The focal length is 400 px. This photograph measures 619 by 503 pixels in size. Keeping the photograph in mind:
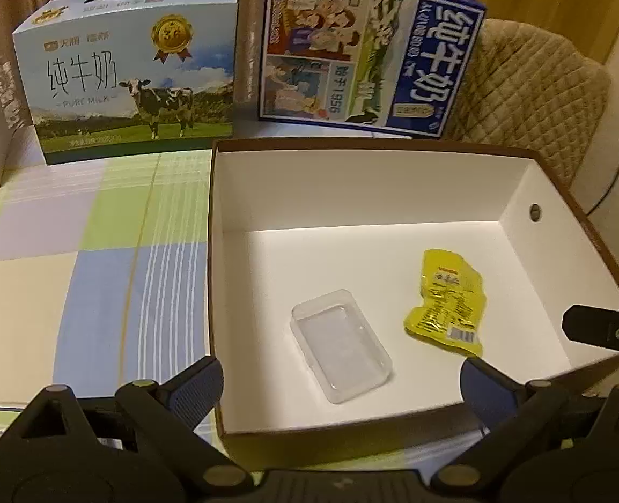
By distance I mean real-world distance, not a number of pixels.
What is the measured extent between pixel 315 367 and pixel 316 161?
0.598ft

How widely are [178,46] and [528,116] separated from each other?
0.596 meters

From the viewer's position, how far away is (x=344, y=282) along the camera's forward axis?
1.285 feet

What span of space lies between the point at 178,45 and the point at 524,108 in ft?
1.888

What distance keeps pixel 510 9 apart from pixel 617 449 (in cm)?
69.9

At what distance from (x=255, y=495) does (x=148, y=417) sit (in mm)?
36

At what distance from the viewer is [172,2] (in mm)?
357

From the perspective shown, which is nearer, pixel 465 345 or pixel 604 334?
pixel 604 334

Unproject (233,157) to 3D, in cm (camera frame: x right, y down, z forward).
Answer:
(-6.8, -8.3, 34.4)

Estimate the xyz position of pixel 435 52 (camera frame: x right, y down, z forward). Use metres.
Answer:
(0.162, -0.267, 0.469)

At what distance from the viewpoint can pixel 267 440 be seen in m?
0.187

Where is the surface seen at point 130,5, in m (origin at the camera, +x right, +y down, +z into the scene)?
(-0.202, -0.270, 0.349)

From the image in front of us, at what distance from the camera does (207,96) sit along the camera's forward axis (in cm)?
44.9

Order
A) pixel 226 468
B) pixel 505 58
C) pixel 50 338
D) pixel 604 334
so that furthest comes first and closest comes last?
1. pixel 505 58
2. pixel 50 338
3. pixel 604 334
4. pixel 226 468

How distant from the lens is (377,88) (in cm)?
51.7

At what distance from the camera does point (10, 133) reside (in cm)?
48.3

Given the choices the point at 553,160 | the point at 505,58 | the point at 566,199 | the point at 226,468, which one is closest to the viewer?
the point at 226,468

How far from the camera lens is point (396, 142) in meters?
0.361

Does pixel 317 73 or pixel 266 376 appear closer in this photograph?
pixel 266 376

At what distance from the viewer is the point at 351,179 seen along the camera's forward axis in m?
0.384

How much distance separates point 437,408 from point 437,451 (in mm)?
129

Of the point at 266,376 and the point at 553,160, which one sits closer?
the point at 266,376

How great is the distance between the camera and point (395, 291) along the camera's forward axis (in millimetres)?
389
